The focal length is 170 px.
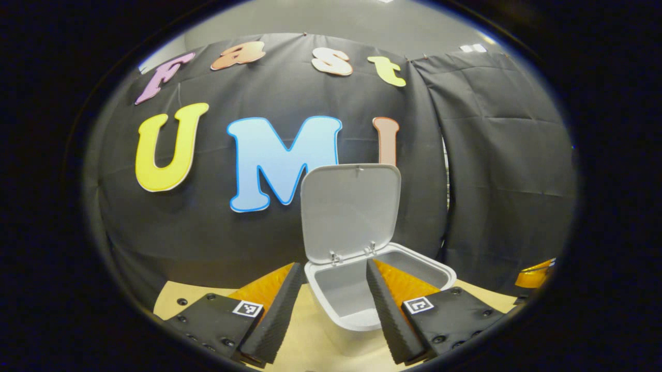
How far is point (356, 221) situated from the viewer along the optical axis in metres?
0.311

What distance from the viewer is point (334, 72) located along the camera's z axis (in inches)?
19.14

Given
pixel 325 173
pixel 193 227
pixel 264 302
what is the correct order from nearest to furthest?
pixel 264 302 → pixel 325 173 → pixel 193 227

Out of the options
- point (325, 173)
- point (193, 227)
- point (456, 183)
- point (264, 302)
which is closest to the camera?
point (264, 302)

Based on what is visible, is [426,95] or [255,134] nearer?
[255,134]

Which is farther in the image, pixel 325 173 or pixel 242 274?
pixel 242 274

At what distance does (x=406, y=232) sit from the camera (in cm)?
54.7

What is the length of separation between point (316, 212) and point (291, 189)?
9.19 inches

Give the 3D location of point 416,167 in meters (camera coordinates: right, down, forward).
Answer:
(0.328, -0.096, 0.570)

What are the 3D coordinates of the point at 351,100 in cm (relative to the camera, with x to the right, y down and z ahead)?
(7.2, -35.9, 50.4)

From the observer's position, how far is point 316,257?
28.6 centimetres

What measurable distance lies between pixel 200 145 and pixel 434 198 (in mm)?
867

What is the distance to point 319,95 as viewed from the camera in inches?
19.22

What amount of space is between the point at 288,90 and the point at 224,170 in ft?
1.195

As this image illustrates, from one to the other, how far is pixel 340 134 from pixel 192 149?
484 millimetres

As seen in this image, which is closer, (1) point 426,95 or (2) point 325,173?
(2) point 325,173

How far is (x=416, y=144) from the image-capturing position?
58.2 cm

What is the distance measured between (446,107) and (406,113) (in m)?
0.196

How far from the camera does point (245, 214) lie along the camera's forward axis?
1.533 ft

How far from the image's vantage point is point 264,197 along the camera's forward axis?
46.0cm

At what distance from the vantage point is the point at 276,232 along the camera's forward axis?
19.42 inches

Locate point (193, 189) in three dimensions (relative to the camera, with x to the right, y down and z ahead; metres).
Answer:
(-0.437, 0.000, 0.392)

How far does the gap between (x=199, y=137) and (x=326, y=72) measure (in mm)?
525
